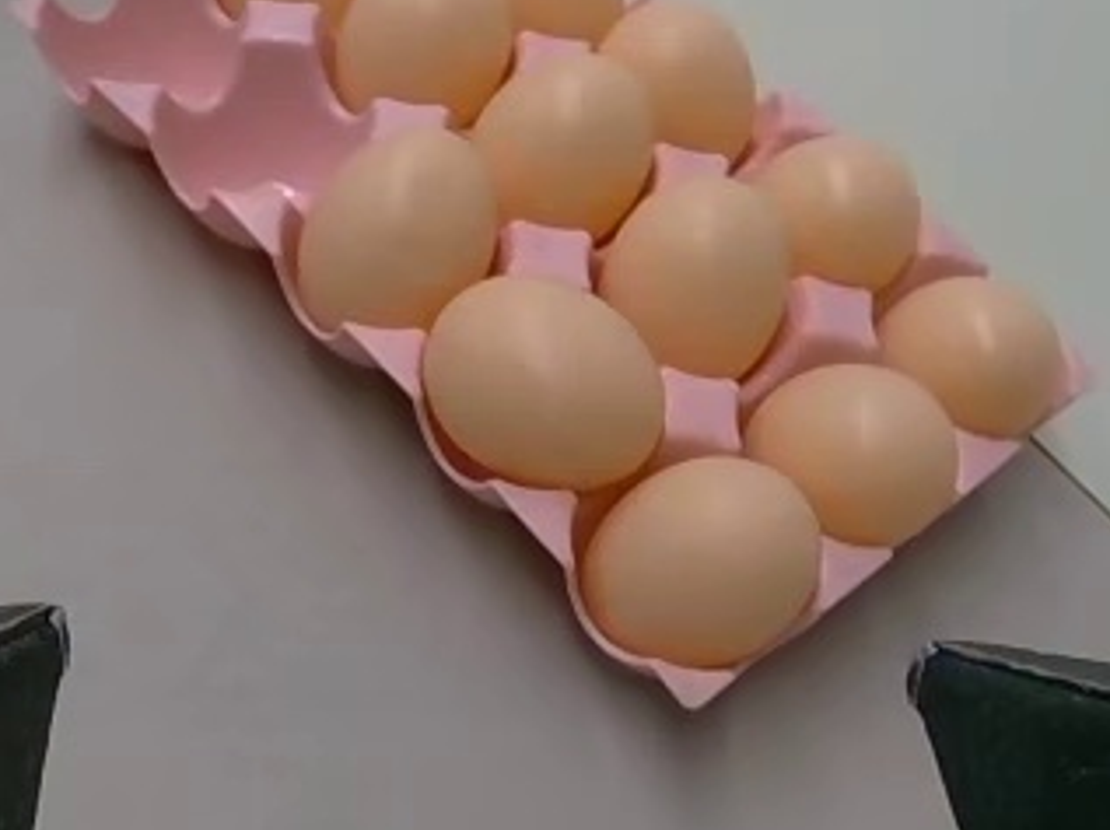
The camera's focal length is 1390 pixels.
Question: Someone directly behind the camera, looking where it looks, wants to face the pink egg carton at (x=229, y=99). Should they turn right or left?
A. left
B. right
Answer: A

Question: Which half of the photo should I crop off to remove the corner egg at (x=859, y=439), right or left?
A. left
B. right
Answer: B

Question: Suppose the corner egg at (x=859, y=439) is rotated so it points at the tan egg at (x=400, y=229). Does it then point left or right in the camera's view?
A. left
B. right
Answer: A

